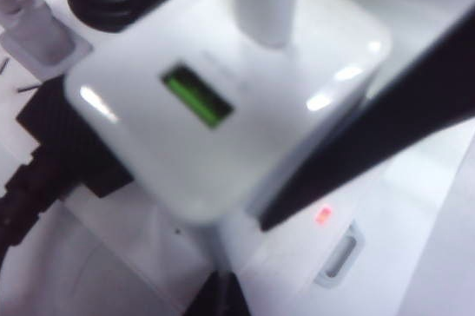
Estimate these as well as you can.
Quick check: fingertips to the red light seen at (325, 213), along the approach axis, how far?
Roughly 4.4 centimetres.
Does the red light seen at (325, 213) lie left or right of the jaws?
Right, that's it.
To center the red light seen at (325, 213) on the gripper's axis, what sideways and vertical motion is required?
Move 3.2 centimetres to the right and 2.0 centimetres down.
